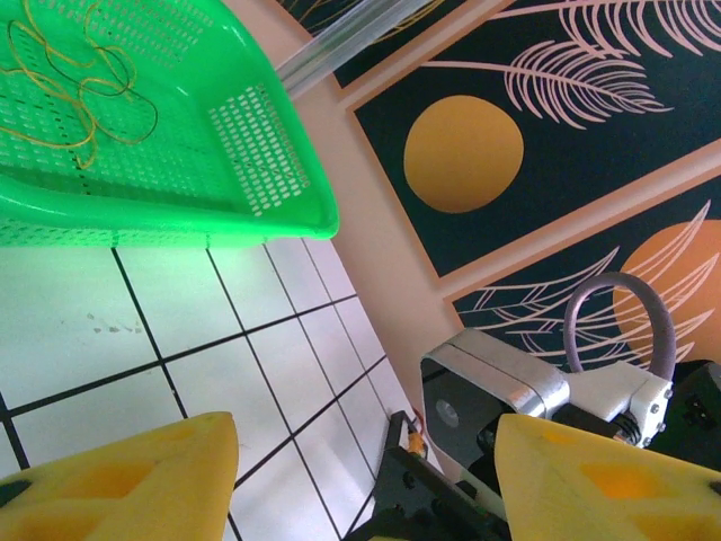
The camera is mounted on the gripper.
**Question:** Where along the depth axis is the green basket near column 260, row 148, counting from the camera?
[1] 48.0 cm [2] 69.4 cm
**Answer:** [1]

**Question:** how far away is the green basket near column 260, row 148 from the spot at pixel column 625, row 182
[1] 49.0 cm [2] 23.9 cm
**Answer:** [1]

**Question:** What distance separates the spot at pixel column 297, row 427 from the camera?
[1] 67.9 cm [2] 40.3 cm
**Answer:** [2]

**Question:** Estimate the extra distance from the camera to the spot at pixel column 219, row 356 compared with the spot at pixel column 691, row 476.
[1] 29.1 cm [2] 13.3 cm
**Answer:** [1]

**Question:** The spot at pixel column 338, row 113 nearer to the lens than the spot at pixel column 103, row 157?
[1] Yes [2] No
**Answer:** [2]

